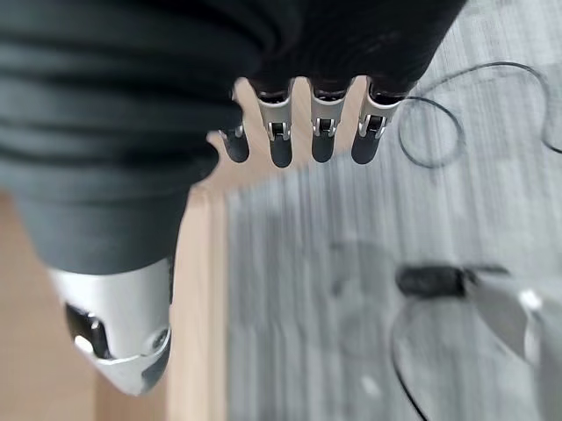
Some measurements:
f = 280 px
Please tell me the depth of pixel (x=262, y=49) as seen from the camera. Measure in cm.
5.3 cm
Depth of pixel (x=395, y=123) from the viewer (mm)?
608 mm
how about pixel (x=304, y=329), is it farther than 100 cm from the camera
no
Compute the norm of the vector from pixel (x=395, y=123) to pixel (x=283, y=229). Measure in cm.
34.5 cm
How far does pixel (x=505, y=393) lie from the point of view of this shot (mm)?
471 mm
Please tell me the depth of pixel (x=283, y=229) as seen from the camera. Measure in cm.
67.4 cm
